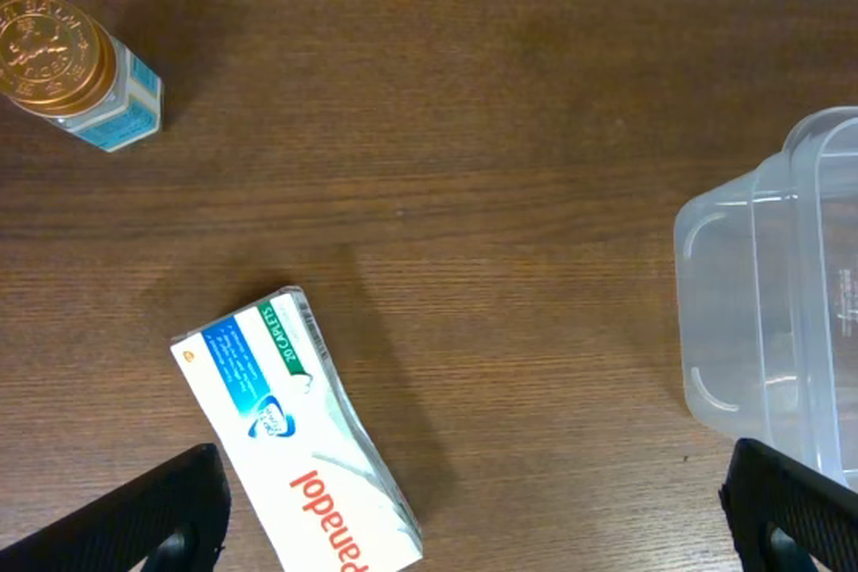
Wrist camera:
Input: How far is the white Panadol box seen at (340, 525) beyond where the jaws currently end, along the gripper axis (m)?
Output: 0.066 meters forward.
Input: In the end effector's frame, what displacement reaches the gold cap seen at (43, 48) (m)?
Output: That's 0.148 meters left, 0.069 meters up and 0.120 meters forward.
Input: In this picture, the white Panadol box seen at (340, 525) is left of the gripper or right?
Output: left
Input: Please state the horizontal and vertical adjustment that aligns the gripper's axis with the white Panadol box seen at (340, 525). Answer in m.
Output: To center the white Panadol box seen at (340, 525) on the tool axis, the gripper moves 0.053 meters left and 0.097 meters down.
